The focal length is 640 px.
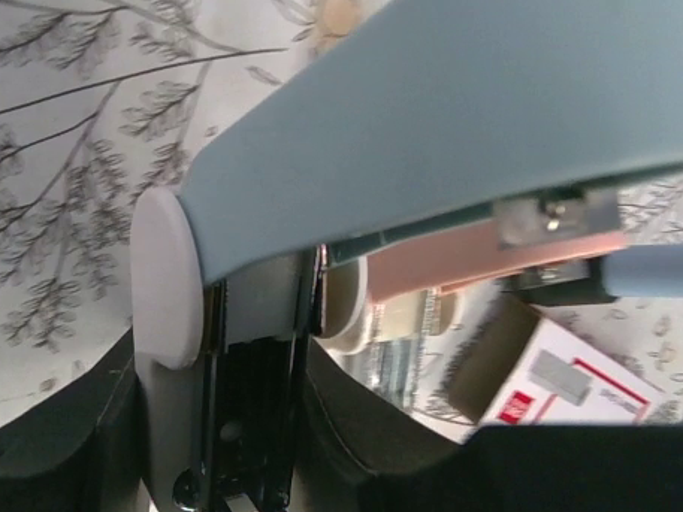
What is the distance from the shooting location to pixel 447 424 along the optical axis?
0.689 feet

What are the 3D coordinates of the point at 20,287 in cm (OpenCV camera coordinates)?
(-7.1, 0.7, 13.2)

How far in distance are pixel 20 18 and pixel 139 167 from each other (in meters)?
0.039

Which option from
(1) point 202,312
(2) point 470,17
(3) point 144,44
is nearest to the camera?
(2) point 470,17

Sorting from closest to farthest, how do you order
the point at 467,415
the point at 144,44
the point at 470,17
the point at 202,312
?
the point at 470,17, the point at 202,312, the point at 144,44, the point at 467,415

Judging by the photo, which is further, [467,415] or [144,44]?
[467,415]

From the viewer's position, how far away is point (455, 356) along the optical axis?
0.659ft

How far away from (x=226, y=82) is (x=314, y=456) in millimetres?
91

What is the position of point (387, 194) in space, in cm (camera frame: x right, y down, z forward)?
(0.4, -0.6, 6.2)

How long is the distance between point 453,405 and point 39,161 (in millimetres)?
139

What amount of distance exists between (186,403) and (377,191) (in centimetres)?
5.2

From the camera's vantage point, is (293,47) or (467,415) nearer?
(293,47)

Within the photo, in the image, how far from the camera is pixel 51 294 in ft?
0.447

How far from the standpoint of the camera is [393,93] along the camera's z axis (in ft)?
0.198

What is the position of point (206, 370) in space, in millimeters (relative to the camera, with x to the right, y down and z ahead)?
(-20, 17, 93)

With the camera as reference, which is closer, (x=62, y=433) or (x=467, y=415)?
(x=62, y=433)

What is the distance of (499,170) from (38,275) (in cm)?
11.1

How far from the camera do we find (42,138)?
0.409ft

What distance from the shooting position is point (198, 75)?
13.6 centimetres

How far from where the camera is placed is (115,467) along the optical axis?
7.5cm

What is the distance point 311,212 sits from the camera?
0.221ft

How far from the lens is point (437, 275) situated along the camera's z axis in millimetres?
138

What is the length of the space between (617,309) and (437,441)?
0.168 m
